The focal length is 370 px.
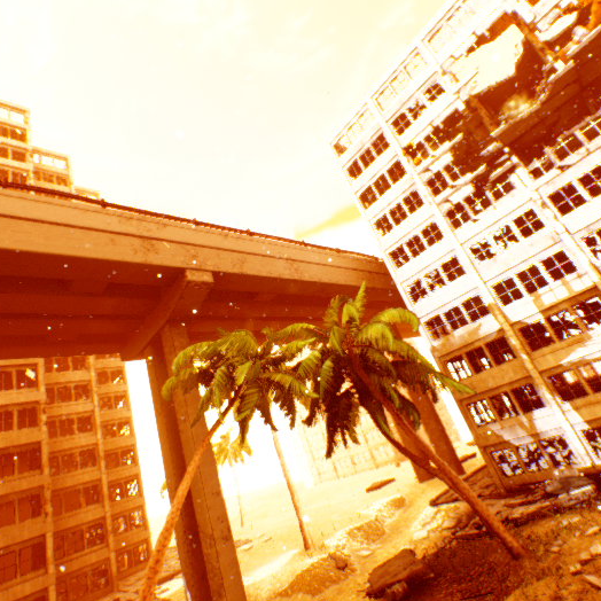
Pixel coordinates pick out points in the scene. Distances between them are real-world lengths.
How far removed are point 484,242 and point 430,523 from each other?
63.0 feet

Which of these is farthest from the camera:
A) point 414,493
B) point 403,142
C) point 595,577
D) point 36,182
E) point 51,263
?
point 36,182

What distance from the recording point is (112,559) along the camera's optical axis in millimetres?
28758

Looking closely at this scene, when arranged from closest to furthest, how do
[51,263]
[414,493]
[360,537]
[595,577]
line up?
[595,577]
[51,263]
[360,537]
[414,493]

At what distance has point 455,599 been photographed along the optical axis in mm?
13885

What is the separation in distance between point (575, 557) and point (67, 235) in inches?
838

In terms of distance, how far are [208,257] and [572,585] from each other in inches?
750

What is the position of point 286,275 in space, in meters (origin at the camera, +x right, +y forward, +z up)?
(-1.06, 25.11, 1.71)

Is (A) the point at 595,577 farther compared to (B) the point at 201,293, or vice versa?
(B) the point at 201,293

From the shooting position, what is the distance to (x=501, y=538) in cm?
1357

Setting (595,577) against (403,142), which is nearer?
(595,577)

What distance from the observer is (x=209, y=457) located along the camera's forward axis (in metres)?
19.1

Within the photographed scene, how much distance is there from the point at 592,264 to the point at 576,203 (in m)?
8.24

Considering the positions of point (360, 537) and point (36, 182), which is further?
point (36, 182)

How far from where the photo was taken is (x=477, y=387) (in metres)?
24.2

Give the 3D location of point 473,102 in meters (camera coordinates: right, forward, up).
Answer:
(13.47, 29.89, 15.61)

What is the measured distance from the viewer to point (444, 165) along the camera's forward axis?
86.9 feet

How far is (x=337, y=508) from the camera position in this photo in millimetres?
36728

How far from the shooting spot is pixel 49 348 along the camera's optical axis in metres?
22.5

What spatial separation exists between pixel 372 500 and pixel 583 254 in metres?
26.9

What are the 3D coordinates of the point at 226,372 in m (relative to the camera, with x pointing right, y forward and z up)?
(-2.72, 13.13, -2.58)

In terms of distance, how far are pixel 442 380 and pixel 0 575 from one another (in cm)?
4121

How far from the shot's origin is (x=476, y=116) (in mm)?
28809
